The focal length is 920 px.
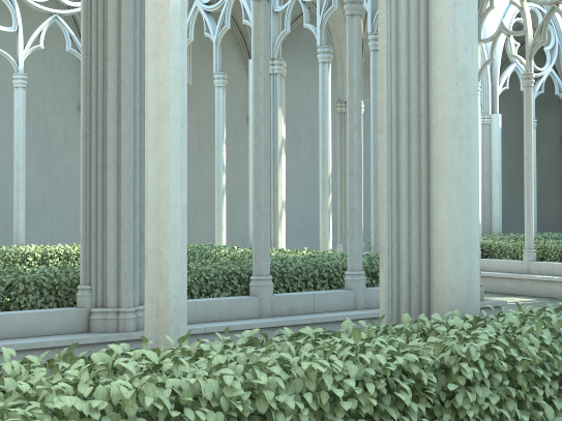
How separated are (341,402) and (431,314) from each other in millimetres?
1665

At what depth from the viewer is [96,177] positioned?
9.00m

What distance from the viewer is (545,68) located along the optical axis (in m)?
24.9

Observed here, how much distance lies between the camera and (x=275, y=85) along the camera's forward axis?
15.3 m

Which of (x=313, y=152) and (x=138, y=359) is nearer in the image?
(x=138, y=359)

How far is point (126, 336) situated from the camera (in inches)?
346

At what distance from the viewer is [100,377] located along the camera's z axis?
11.1 ft

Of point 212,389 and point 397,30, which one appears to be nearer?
point 212,389

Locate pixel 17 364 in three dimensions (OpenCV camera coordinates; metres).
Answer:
(-0.91, 0.53, 3.27)

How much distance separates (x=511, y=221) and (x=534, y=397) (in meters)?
26.7

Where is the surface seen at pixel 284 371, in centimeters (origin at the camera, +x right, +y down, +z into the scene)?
(1, 62, 354)

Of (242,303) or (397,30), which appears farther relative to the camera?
(242,303)

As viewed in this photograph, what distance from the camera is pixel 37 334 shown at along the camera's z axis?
8.70 meters

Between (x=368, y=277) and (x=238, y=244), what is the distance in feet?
43.7

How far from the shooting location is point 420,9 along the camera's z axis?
5.11m

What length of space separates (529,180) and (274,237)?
16.2 ft

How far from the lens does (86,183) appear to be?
901 cm

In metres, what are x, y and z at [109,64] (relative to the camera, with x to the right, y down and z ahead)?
(-1.64, -1.41, 8.97)

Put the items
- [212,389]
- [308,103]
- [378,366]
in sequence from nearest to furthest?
[212,389], [378,366], [308,103]

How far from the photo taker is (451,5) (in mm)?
5005

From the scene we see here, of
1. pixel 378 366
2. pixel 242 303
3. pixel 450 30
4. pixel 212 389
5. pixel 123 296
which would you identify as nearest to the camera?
pixel 212 389

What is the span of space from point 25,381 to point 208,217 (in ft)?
68.6

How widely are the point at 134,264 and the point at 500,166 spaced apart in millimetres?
16193
